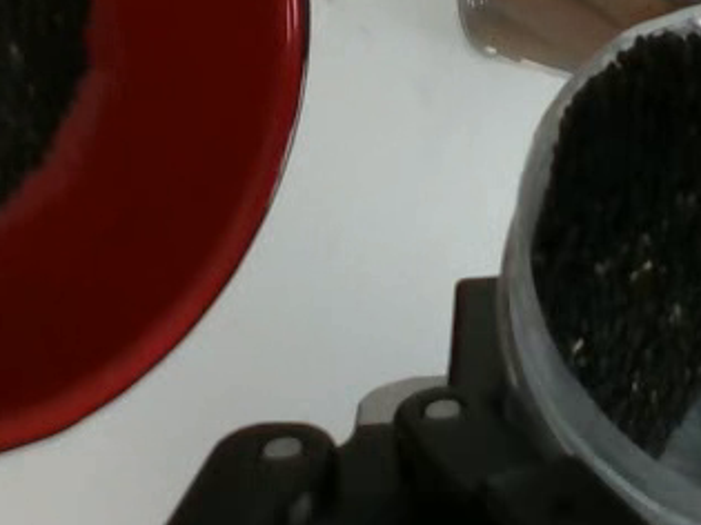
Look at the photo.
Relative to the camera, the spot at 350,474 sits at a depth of 14 centimetres.
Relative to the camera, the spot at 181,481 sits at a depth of 43 centimetres.
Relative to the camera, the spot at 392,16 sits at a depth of 44 centimetres.
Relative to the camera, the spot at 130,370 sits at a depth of 31 centimetres.
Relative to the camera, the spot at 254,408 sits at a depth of 45 centimetres.
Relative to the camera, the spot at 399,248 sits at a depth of 48 centimetres.
